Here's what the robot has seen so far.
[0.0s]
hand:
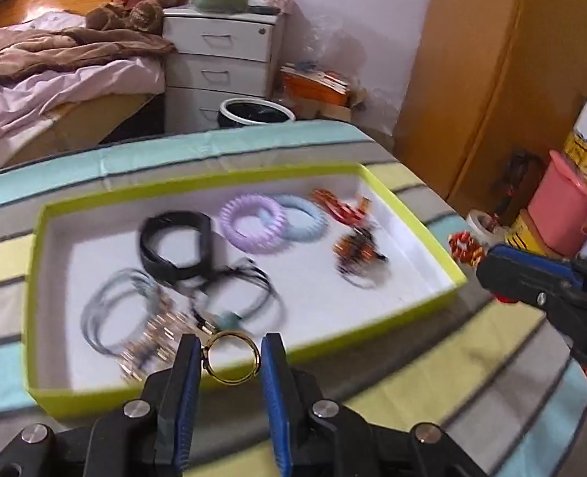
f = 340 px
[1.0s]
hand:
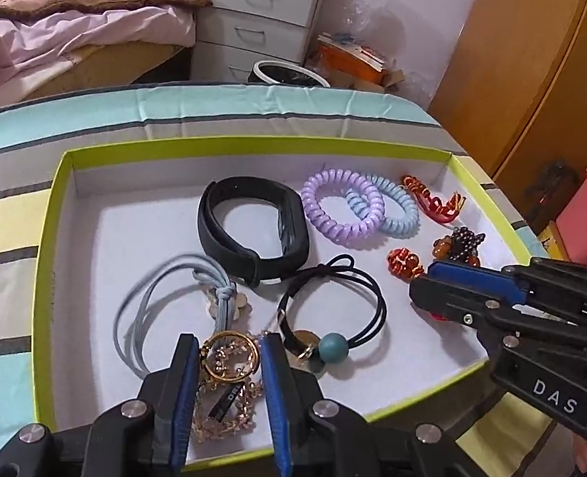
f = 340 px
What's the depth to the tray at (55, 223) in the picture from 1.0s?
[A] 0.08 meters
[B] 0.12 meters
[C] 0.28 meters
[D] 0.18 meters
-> B
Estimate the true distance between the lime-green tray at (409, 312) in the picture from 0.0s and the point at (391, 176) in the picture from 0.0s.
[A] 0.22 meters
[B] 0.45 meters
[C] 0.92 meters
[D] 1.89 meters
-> A
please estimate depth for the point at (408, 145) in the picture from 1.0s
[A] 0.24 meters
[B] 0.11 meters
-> A
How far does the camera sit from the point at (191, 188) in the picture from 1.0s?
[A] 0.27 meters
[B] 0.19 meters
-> B
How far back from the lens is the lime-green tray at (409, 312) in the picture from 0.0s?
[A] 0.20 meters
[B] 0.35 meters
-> A
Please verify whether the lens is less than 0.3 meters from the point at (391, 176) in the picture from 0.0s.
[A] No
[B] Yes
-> A
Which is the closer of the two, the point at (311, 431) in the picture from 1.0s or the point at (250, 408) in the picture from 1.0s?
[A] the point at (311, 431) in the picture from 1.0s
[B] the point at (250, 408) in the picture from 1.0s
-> A
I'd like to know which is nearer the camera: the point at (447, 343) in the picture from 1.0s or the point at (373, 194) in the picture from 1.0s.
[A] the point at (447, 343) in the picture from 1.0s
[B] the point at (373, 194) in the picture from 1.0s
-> A
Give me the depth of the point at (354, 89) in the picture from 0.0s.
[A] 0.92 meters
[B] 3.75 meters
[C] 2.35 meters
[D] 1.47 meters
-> D
